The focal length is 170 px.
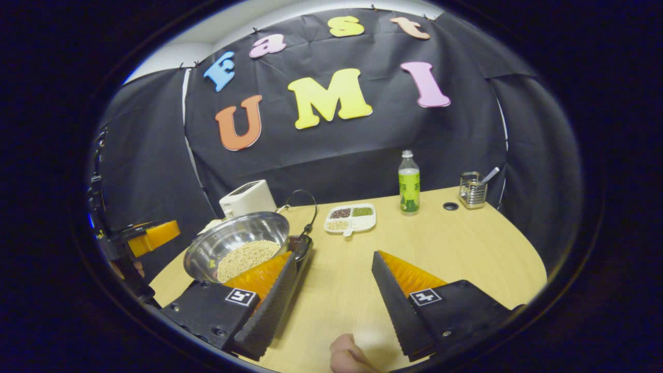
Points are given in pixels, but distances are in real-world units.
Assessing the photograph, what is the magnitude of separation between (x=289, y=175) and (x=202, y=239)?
0.538 metres

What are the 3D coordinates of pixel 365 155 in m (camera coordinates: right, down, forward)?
(0.146, -0.175, 0.707)

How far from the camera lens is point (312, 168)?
0.767 m

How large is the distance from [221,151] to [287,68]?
0.590 m

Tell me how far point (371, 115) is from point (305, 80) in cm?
37.1

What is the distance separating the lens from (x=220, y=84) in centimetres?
56.6

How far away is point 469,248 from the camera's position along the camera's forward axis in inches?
10.54

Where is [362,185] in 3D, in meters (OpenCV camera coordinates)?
(0.137, -0.030, 0.760)

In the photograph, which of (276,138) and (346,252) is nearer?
(346,252)

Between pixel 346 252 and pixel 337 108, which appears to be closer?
pixel 346 252

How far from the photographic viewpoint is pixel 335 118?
2.199 feet

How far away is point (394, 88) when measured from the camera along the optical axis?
0.566m

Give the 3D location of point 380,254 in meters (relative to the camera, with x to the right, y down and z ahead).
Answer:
(0.041, 0.061, 0.128)

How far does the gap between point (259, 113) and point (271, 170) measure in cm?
33.7

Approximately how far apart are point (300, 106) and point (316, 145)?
0.742ft

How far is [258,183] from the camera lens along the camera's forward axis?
0.625 meters

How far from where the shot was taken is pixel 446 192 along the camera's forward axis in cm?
55.3

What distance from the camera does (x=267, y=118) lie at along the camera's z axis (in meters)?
0.692

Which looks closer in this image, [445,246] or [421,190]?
[445,246]

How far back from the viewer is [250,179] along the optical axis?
2.625ft

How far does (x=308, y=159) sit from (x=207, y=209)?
70.7 centimetres
